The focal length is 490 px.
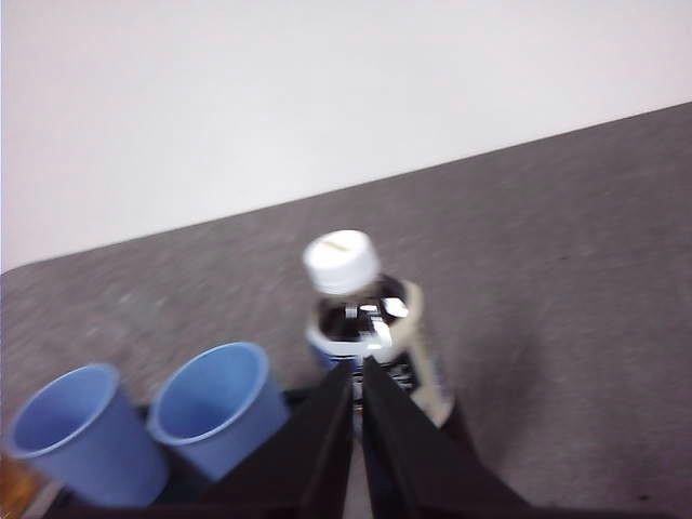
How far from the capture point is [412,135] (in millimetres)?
728

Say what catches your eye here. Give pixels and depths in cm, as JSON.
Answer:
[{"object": "dark tea bottle", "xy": [372, 331], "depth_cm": 22.7}]

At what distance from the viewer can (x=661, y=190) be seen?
525 mm

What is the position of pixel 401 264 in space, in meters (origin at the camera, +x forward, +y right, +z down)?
(0.571, 0.055, 0.007)

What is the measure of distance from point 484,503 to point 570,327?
38.9cm

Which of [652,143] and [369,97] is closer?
[652,143]

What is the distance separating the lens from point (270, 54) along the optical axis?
0.685 meters

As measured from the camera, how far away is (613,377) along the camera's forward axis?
1.199 ft

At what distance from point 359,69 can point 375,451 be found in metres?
0.657

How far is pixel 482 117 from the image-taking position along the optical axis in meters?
0.700

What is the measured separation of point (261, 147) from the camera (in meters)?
0.769

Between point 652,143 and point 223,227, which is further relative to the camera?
point 223,227

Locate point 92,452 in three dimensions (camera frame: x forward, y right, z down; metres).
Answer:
(0.351, -0.188, 0.139)

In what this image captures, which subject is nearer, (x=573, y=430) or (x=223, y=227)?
(x=573, y=430)

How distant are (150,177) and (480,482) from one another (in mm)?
852

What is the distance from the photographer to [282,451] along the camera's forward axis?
0.260 ft

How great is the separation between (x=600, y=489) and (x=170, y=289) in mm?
569

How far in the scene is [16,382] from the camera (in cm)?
61.4
